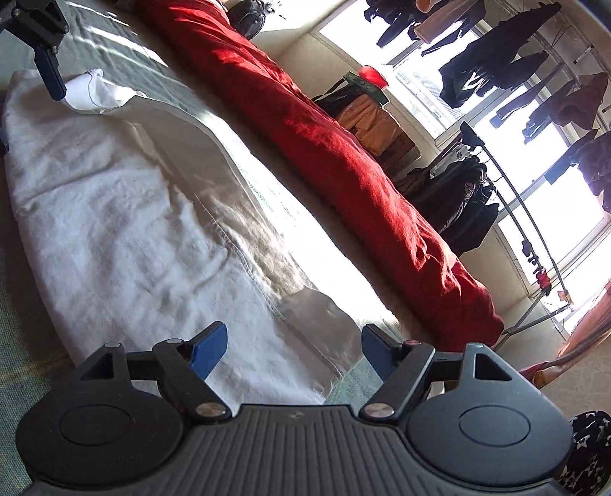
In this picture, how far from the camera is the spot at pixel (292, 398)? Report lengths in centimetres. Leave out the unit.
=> 21.6
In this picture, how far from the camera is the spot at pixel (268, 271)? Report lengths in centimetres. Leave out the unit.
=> 29.5
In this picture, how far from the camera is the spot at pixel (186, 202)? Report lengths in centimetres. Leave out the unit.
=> 26.3
